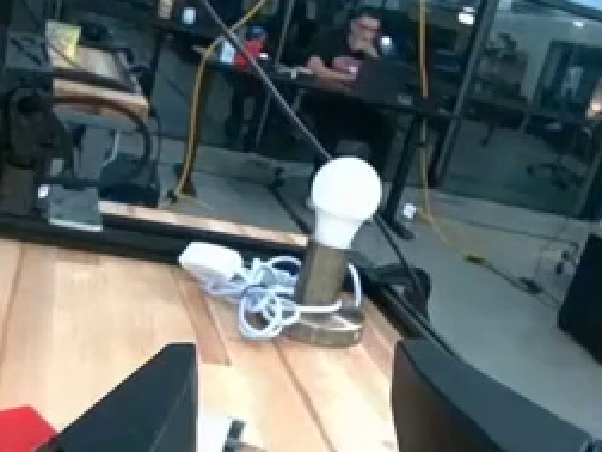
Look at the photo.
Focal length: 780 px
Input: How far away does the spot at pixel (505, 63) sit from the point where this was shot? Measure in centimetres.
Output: 453.8 centimetres
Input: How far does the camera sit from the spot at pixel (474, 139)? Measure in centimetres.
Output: 460.3 centimetres
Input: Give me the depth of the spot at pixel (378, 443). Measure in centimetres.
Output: 52.2 centimetres
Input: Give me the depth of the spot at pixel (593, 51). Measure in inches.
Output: 180.9 inches
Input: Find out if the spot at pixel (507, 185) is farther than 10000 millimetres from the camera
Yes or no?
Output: No
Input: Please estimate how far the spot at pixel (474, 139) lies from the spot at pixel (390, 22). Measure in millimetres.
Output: 870 millimetres
